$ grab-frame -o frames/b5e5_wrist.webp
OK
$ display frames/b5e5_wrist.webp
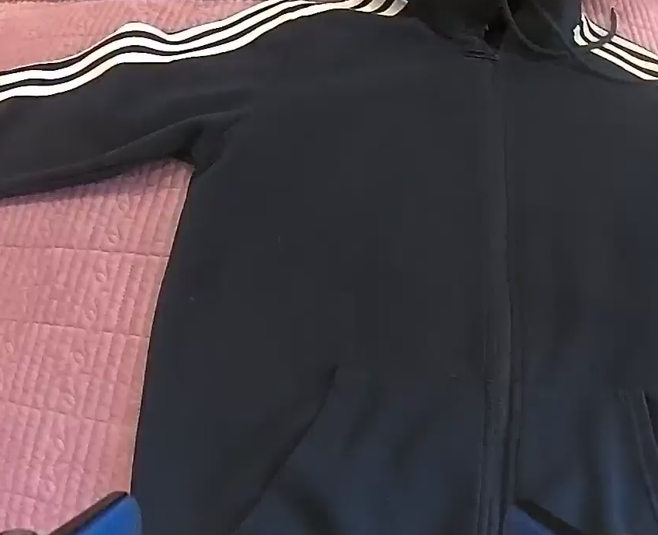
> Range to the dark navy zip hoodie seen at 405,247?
16.4 in.
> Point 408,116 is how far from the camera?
18.7 in.
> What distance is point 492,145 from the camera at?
18.2 in.
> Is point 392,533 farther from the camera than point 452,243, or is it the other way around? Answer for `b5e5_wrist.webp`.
Point 452,243.
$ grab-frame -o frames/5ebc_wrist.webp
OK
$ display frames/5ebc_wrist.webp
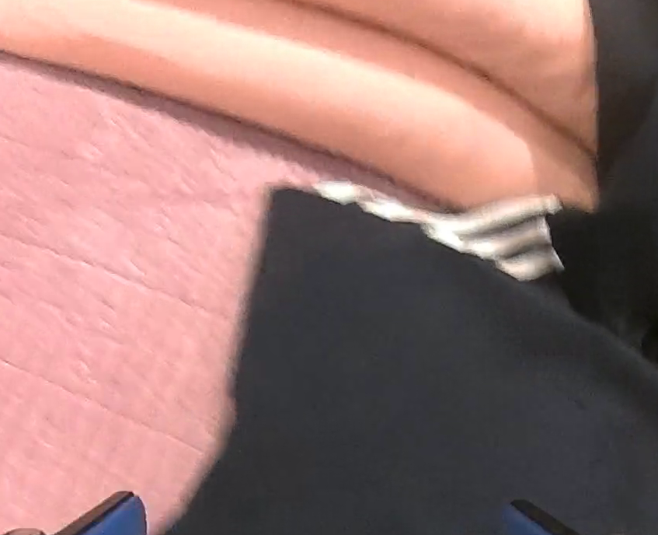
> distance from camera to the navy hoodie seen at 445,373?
10.4 in.
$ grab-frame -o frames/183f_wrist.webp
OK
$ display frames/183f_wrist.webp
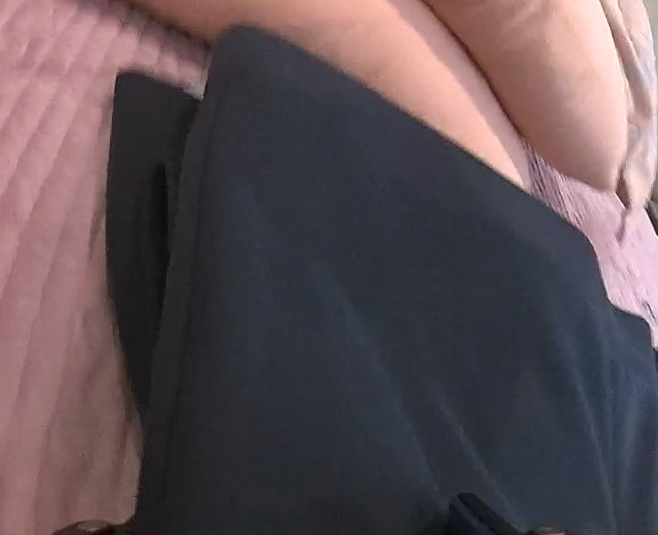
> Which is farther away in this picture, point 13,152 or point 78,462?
Point 13,152.
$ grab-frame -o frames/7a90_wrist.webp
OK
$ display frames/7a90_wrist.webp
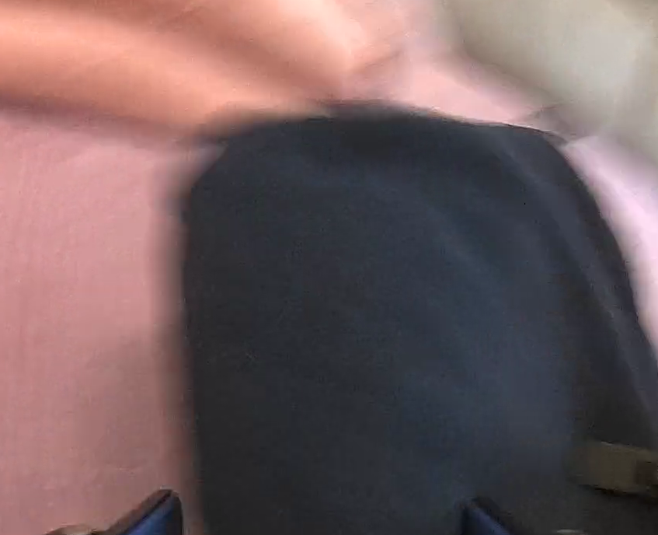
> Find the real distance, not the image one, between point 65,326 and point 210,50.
12.3 in.
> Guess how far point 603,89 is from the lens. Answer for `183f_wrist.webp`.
14.0 in.
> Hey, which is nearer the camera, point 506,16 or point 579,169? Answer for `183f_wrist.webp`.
Point 506,16.
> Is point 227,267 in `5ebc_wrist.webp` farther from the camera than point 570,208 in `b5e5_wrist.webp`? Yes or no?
No.
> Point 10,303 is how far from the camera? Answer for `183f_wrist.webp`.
5.7 in.
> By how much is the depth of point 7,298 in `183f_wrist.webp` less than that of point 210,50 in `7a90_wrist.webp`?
13.3 in.
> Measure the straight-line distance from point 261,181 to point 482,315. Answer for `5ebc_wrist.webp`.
5.9 in.
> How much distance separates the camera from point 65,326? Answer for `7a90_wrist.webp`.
10.2 in.
